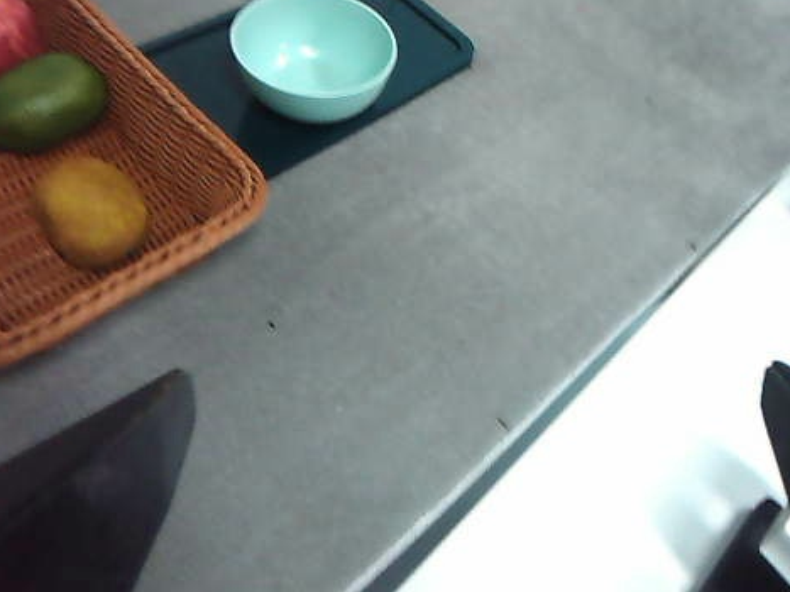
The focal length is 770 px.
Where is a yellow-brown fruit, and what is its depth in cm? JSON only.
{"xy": [93, 210], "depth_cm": 44.9}
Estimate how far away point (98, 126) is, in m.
0.540
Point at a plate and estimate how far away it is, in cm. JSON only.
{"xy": [418, 32], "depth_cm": 68.9}
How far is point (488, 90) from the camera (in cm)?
66.6
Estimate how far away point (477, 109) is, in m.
0.650
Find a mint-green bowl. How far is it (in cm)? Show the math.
Position in the image: (313, 53)
Edges: (235, 15), (383, 89)
Size in the image = sqrt((383 - 235)**2 + (89 - 15)**2) = 165 px
Real size ~ 12.2 cm
Depth = focal length * real size / size in the image = 770 * 12.2 / 165 = 56.9 cm
